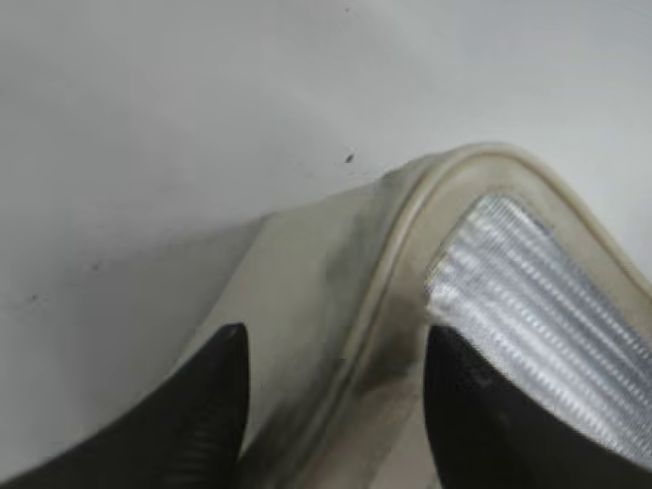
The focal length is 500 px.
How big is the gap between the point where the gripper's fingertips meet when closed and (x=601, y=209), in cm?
27.9

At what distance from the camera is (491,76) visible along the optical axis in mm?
314

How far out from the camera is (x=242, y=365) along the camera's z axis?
11.1 centimetres

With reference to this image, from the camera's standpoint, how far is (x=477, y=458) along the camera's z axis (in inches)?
3.35

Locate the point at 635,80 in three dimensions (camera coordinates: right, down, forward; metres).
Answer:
(0.214, -0.102, 0.351)

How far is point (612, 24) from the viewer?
34.9 cm

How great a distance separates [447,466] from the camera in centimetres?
10.3

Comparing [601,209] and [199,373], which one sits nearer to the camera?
[199,373]

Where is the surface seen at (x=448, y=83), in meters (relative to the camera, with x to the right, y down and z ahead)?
(0.074, -0.087, 0.303)

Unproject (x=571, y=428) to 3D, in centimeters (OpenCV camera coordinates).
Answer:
(3.7, 3.1, 7.7)

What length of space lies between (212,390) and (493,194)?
9.3cm

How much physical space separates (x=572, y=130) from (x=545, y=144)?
2.4cm

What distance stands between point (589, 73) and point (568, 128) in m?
0.044

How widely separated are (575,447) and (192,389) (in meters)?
0.060

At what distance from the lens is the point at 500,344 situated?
0.458ft

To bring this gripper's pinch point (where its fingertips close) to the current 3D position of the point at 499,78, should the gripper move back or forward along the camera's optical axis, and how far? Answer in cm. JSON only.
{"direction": "forward", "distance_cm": 19.6}

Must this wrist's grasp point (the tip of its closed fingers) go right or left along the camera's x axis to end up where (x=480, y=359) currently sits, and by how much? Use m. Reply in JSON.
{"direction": "right", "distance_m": 0.028}

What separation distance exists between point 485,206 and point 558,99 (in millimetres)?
231

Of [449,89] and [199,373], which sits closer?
[199,373]

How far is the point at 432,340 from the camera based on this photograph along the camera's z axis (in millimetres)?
111

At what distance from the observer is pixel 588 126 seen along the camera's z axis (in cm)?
33.4

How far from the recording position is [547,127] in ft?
1.061

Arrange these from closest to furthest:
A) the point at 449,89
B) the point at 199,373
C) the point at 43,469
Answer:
1. the point at 43,469
2. the point at 199,373
3. the point at 449,89

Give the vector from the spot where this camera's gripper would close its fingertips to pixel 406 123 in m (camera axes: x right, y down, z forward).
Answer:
(0.044, -0.095, 0.168)

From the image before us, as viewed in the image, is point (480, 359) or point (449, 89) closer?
point (480, 359)

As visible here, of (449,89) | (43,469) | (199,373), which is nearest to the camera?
(43,469)

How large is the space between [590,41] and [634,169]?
0.301 ft
